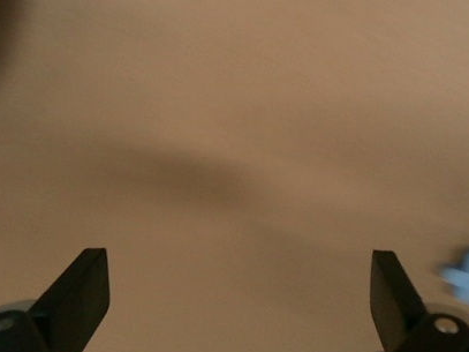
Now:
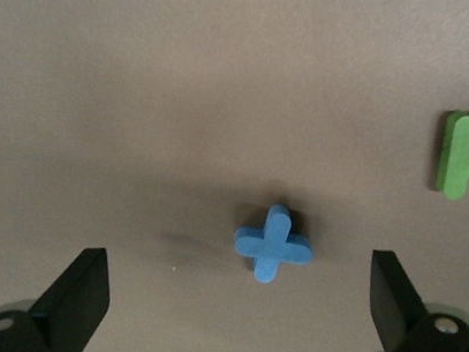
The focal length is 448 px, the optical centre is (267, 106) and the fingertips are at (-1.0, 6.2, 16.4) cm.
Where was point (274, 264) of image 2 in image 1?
out of view
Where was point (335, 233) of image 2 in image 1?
out of view
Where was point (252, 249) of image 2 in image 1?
[456, 280]
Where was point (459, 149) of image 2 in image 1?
out of view
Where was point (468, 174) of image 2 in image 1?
out of view
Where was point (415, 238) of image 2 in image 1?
out of view
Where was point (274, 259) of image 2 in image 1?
out of view
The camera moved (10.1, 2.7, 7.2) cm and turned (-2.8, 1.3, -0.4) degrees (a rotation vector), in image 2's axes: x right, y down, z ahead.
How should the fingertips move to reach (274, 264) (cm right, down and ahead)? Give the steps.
In image 1: out of view, so can't triangulate
Estimated depth ≈ 17.0 cm
Right of the camera = (x − centre x) × depth / focal length = (274 − 267) × 17.0 / 448 = 0.3 cm
Down from the camera = (y − centre y) × depth / focal length = (264 − 106) × 17.0 / 448 = 6.0 cm
Offset = (right, down, depth) − fingertips = (0.3, 6.0, 17.0) − (-1.0, 6.2, 16.4) = (1.3, -0.2, 0.6) cm
Is that point where the fingertips would close? maybe
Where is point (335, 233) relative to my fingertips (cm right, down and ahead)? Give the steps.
In image 1: out of view, so can't triangulate
Estimated depth ≈ 17.7 cm
Right of the camera = (x − centre x) × depth / focal length = (335 − 267) × 17.7 / 448 = 2.7 cm
Down from the camera = (y − centre y) × depth / focal length = (233 − 106) × 17.7 / 448 = 5.0 cm
Offset = (right, down, depth) − fingertips = (2.7, 5.0, 17.7) − (-1.0, 6.2, 16.4) = (3.7, -1.2, 1.3) cm
Is that point where the fingertips would close? maybe
